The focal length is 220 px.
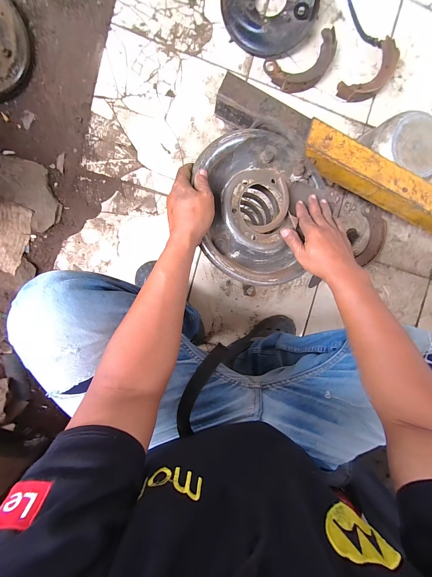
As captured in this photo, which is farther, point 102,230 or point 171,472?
point 102,230

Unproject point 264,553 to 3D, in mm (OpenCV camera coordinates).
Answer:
(36, 196, 164)

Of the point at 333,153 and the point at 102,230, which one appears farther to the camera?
the point at 102,230

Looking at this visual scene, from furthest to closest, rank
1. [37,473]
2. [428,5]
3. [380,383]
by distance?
[428,5], [380,383], [37,473]

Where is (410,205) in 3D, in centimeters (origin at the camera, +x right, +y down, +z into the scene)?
(50.4, -21.4, 57.3)

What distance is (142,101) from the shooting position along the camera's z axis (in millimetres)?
628

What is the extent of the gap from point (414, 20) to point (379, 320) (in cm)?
101.5

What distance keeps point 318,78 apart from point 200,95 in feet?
1.131

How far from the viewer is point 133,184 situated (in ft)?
2.125

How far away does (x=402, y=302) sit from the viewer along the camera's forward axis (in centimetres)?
78.4

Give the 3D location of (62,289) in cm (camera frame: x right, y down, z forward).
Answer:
(-17.1, 0.1, 24.6)

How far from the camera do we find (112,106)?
0.619 m

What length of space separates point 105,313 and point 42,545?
189 mm

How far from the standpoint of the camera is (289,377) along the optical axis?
0.400 metres

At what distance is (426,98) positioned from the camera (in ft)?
2.346

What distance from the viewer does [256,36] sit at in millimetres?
614

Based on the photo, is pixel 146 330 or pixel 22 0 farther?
pixel 22 0

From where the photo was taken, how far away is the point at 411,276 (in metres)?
0.774

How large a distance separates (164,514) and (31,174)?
79.1cm

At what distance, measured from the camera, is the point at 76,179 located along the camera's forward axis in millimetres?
634

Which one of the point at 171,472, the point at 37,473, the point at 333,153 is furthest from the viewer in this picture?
the point at 333,153

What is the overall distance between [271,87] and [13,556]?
0.960 metres

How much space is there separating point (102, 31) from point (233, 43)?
362 mm
